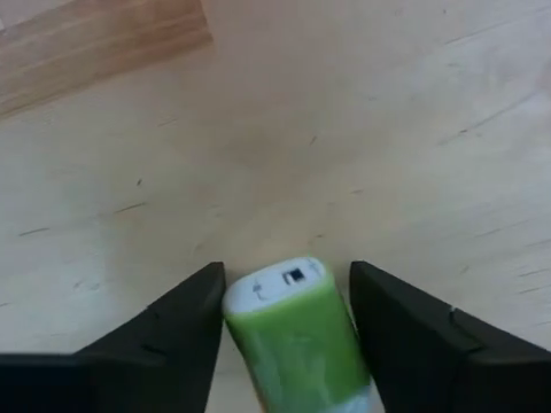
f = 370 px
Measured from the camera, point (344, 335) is 88 millimetres away.
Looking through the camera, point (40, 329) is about 111 millimetres away.
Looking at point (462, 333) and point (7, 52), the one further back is point (7, 52).
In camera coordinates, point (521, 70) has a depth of 103 millimetres.
